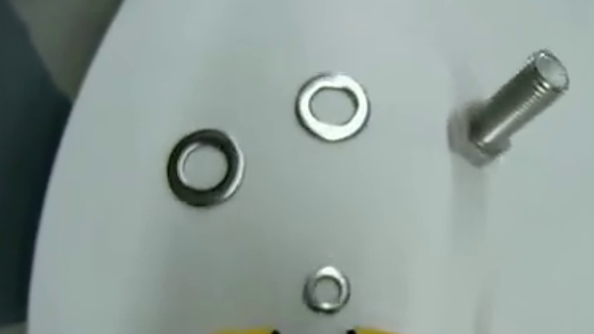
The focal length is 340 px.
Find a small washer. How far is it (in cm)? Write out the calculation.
Pixel: (324, 290)
Endpoints: (309, 308), (343, 274)
Apparent size = sqrt((343 - 309)^2 + (308 - 274)^2) = 48 px
Real size: about 2.0 cm
Distance = focal length * real size / apparent size = 340 * 2.0 / 48 = 14.2 cm
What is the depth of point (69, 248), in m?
0.135
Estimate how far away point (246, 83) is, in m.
0.161
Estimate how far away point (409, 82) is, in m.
0.164
